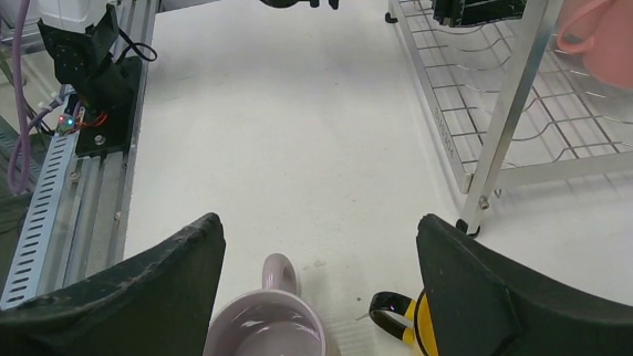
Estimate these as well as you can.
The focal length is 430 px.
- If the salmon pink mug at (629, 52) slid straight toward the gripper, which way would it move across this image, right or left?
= left
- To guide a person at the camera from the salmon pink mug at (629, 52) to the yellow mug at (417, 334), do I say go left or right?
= left
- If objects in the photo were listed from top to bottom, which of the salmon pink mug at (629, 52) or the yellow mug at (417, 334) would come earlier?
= the salmon pink mug
